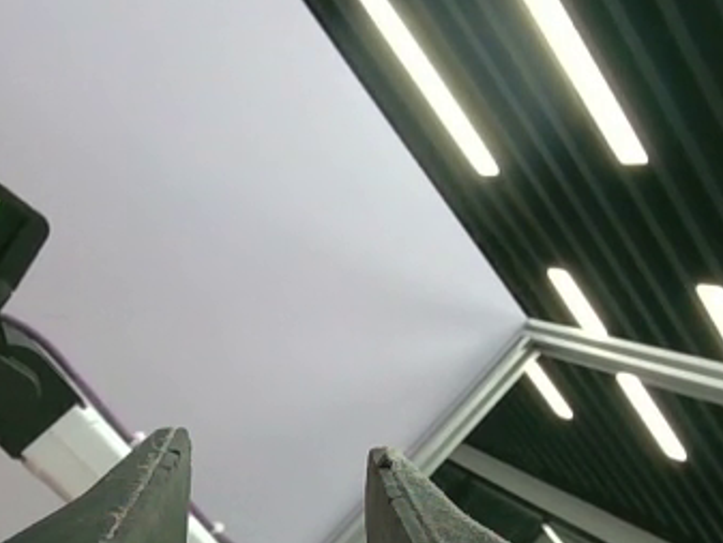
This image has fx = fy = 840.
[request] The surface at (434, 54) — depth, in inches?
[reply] That's 122.0 inches.
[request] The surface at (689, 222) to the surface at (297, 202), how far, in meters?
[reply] Approximately 2.073 meters.
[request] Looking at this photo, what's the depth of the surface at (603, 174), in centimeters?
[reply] About 288.1 centimeters.
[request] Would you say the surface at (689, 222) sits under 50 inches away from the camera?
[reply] no
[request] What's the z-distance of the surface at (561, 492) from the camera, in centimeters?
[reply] About 510.2 centimeters from the camera.
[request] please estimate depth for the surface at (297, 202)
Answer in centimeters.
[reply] 93.5 centimeters, roughly.
